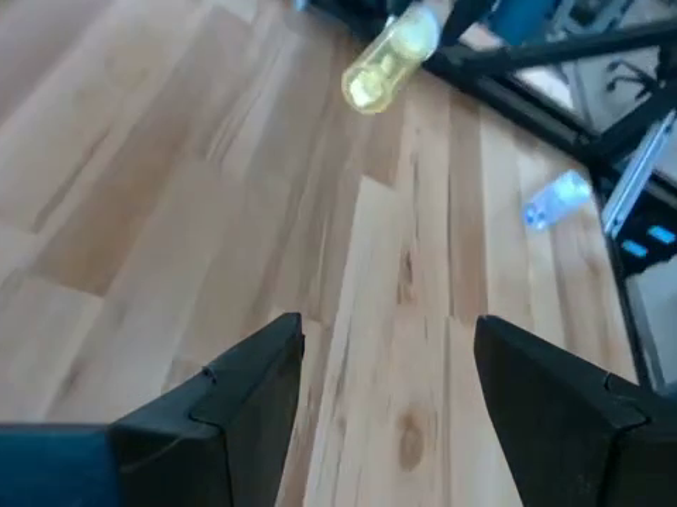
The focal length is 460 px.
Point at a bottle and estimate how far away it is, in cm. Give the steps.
Position in the image: (564, 195)
Edges: (526, 222), (583, 181)
Size in pixels = √((583 - 526)² + (222 - 181)²) = 70 px
Physical size ≈ 6.6 cm
Depth = focal length × physical size / size in pixels = 460 × 6.6 / 70 = 43.4 cm
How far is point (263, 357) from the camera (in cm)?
8.0
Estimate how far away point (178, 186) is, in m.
0.294
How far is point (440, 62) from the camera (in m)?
0.512
